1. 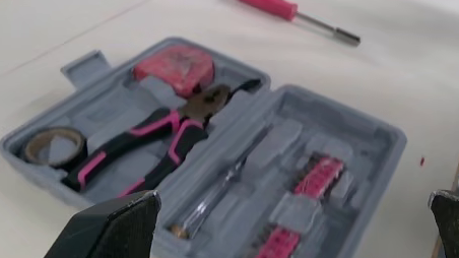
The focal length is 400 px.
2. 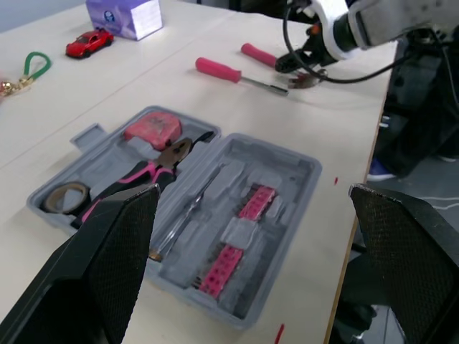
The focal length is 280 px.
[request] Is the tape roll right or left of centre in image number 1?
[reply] Left.
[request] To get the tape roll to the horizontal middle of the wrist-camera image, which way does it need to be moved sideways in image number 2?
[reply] Right.
